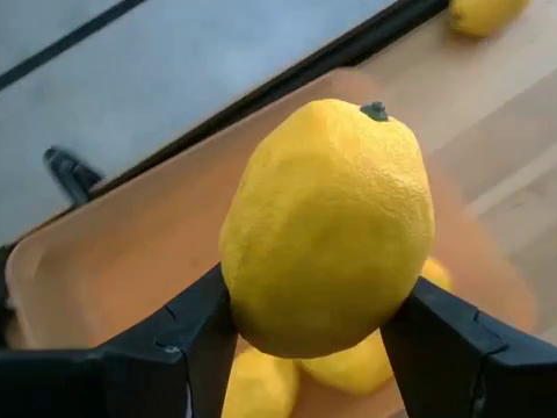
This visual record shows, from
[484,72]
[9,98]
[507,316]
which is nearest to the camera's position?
[507,316]

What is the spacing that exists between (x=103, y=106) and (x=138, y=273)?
1.27 m

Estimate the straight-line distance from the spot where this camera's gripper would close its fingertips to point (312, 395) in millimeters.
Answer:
173

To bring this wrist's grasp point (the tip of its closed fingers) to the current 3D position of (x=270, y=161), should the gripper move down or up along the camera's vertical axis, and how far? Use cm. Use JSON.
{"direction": "up", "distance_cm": 3.0}

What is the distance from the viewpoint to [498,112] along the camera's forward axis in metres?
0.29

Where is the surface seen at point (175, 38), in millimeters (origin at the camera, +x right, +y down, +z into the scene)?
(-388, -643, 1420)

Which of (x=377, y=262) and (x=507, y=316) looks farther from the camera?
(x=507, y=316)

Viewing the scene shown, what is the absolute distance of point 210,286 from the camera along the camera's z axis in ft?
0.28

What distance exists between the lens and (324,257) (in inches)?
3.03

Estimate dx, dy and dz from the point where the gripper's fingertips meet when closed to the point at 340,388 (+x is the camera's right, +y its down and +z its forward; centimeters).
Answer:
(2.6, 8.3, 10.6)

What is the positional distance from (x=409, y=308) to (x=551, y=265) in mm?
238

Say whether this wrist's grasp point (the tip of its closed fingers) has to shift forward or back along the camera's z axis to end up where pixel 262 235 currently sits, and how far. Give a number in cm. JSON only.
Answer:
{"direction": "back", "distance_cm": 3.1}

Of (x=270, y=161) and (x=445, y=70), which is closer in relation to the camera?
(x=270, y=161)

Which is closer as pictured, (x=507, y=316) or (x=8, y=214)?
(x=507, y=316)

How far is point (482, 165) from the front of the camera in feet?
0.93

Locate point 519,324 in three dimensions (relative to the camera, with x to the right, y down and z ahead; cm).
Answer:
(16.1, 7.7, 24.8)

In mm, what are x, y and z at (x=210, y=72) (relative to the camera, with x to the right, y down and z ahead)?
(-243, -488, 1348)

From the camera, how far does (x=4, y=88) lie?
57.25 inches

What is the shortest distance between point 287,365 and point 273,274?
0.538 ft

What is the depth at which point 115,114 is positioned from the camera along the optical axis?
4.416ft

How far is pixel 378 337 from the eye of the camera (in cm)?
21.9

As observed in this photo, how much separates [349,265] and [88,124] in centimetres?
148.2

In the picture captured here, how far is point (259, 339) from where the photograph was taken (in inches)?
3.50

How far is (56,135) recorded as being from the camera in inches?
53.18

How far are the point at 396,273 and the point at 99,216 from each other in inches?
9.02

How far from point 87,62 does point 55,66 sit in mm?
137

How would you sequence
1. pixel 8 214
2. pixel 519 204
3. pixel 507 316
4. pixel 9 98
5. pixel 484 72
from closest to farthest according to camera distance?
pixel 507 316 < pixel 519 204 < pixel 484 72 < pixel 8 214 < pixel 9 98
